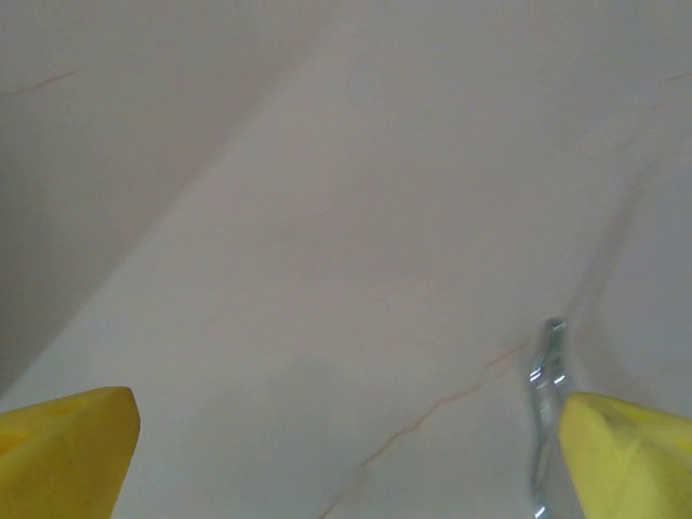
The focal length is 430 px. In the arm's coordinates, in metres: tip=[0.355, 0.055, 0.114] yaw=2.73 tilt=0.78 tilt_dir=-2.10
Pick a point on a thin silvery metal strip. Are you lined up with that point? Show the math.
Thin silvery metal strip: pixel (544, 416)
Where the gripper would land if it went straight down: (322, 402)
Offset right in the image ≈ 0.104 m
Offset up in the image ≈ -0.007 m
Image right, in the arm's axes = (cos(yaw), sin(yaw)) = (cos(2.73), sin(2.73)) = (-0.916, 0.400)
Image up, in the arm's axes = (-sin(yaw), cos(yaw)) = (-0.400, -0.916)
Move = offset right · image right + offset up · image up = 0.104 · (-0.916, 0.400) + (-0.007) · (-0.400, -0.916) = (-0.092, 0.048) m
Target = tip + move = (0.355, 0.055) + (-0.092, 0.048) = (0.263, 0.103) m
Length of the move = √((-0.092)² + 0.048²) = 0.104 m
Lined up (within 0.02 m)? 0.104 ≥ 0.02, so no
